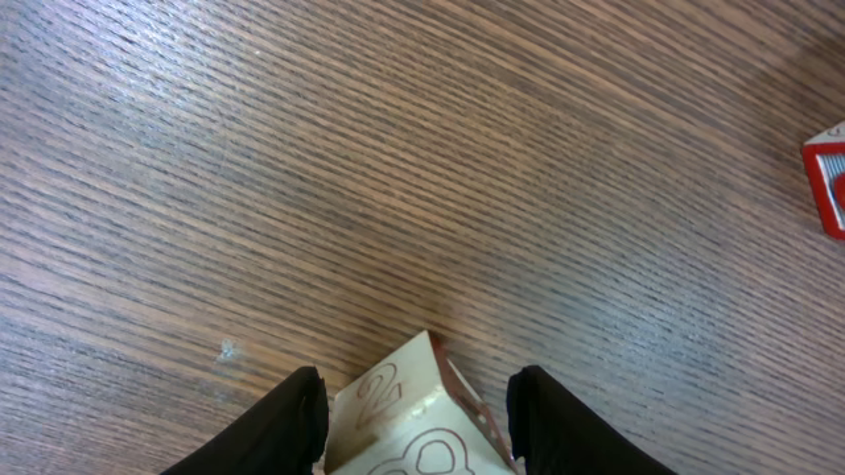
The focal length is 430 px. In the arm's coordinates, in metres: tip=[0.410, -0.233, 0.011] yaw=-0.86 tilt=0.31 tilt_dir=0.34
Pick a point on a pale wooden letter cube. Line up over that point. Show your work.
Pale wooden letter cube: at (402, 395)
Spot straight below the gripper: (419, 390)
Offset right in the picture ≈ -0.004 m
Offset up in the picture ≈ 0.002 m
Picture right, in the arm's axes = (cos(yaw), sin(yaw)) = (cos(-0.86), sin(-0.86)) = (0.652, -0.758)
Picture up, in the arm's axes = (-sin(yaw), cos(yaw)) = (0.758, 0.652)
Move = offset right · picture right + offset up · picture up = -0.004 · (0.652, -0.758) + 0.002 · (0.758, 0.652) = (-0.001, 0.004) m
Goal = tip + move = (0.410, -0.233) + (-0.001, 0.004) = (0.409, -0.229) m
Distance to move = √((-0.001)² + 0.004²) = 0.004 m
Lined up already (within 0.02 m)? 0.004 < 0.02, so yes
